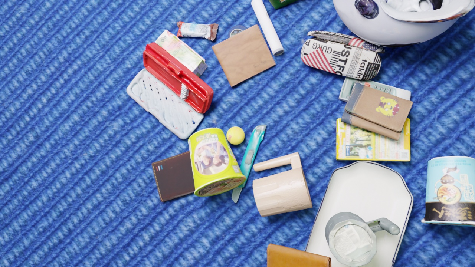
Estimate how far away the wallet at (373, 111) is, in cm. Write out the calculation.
Opposite edges: (346, 102), (405, 122)
Actual span ~ 12.2 cm
Apparent span = sqrt((405 - 346)**2 + (122 - 102)**2) = 62 px
Focal length ~ 340 px
Distance = focal length * actual span / apparent span = 340 * 12.2 / 62 = 66.9 cm
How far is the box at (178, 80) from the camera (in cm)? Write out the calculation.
Opposite edges: (143, 54), (209, 107)
Actual span ~ 19.8 cm
Apparent span = sqrt((209 - 143)**2 + (107 - 54)**2) = 85 px
Distance = focal length * actual span / apparent span = 340 * 19.8 / 85 = 79.2 cm
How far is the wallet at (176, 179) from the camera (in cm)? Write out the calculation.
Opposite edges: (169, 157), (181, 196)
Actual span ~ 9.3 cm
Apparent span = sqrt((181 - 169)**2 + (196 - 157)**2) = 41 px
Distance = focal length * actual span / apparent span = 340 * 9.3 / 41 = 77.1 cm
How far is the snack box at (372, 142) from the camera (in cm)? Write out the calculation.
Opposite edges: (335, 139), (410, 140)
Actual span ~ 15.2 cm
Apparent span = sqrt((410 - 335)**2 + (140 - 139)**2) = 75 px
Distance = focal length * actual span / apparent span = 340 * 15.2 / 75 = 68.9 cm
